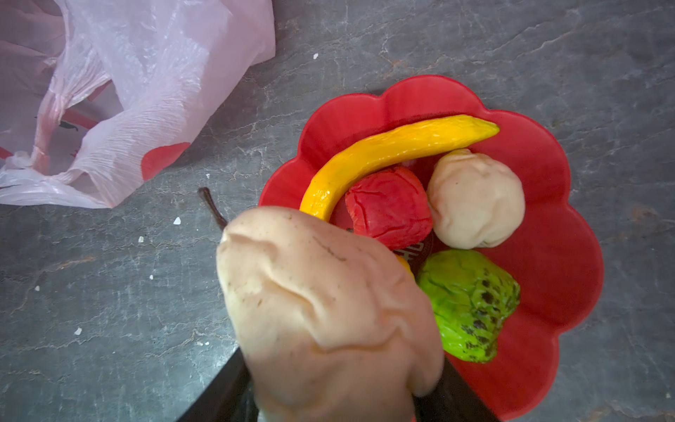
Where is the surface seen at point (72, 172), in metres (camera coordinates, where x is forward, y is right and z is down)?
(0.163, -0.180, -0.021)

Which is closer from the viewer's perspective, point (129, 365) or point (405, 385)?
point (405, 385)

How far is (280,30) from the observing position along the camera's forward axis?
0.294m

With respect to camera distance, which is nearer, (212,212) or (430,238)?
(430,238)

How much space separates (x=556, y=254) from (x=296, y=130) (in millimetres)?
257

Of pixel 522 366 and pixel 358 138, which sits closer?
pixel 522 366

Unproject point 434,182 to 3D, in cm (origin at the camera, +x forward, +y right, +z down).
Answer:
(19.1, 8.1, -1.7)

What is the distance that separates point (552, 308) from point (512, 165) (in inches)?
4.16

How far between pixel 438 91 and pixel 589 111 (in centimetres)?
15.8

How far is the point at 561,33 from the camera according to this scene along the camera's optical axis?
0.797 ft

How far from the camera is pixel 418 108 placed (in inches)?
8.45

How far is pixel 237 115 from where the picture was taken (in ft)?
0.926

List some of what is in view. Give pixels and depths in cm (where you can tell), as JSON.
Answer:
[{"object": "red ball", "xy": [389, 206], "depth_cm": 17.5}, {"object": "black-flecked green ball", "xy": [467, 303], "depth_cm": 15.3}, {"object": "beige ball", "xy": [475, 199], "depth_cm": 16.6}, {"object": "dark-stemmed beige fruit", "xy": [322, 311]}, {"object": "yellow banana", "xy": [387, 150], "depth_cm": 19.3}, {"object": "plate", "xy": [546, 243], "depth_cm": 18.5}]

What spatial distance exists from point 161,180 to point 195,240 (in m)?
0.085

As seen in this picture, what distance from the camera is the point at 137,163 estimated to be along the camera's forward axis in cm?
16.9

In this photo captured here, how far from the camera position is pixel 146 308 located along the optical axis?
0.849 feet

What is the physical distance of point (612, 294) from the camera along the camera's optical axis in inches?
7.93

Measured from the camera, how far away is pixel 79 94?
236 millimetres
